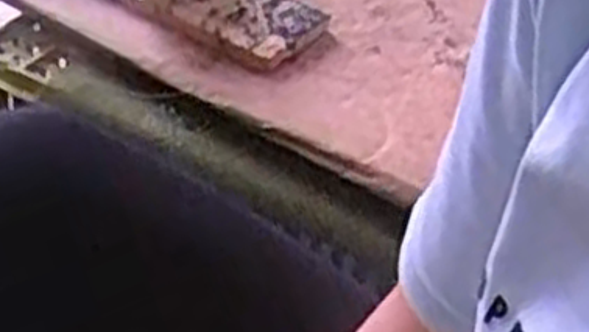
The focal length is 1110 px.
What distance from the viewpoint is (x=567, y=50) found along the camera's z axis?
32.1 cm

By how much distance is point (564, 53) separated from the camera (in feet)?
1.057

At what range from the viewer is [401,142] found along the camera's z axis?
0.730 meters

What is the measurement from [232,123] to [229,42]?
0.266ft

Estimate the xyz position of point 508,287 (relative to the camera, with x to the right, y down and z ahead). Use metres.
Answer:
(0.062, 0.035, 0.333)

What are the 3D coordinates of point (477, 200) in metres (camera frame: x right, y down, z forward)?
(0.060, 0.011, 0.376)

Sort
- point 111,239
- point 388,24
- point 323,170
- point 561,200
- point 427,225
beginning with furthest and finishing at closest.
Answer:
point 388,24 → point 323,170 → point 111,239 → point 427,225 → point 561,200

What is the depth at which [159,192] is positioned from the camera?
593 mm

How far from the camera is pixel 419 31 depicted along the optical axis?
0.855 m

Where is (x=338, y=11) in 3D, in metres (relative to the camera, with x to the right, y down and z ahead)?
(0.034, -0.119, 0.861)

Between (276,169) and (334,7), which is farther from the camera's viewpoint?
(334,7)

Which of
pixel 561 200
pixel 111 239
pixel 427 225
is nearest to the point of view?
pixel 561 200

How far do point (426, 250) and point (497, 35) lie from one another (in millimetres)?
87

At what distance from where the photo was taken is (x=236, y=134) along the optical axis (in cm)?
73.3

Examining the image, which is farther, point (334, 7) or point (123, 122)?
point (334, 7)

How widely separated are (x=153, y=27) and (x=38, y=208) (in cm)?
27.6

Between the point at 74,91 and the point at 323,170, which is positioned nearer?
the point at 323,170

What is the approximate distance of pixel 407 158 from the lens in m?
0.718

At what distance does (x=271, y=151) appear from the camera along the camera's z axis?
723 mm

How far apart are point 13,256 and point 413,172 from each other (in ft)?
0.878

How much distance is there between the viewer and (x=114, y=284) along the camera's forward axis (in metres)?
0.591

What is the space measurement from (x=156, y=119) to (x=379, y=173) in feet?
0.517

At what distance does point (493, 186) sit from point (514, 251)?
45mm
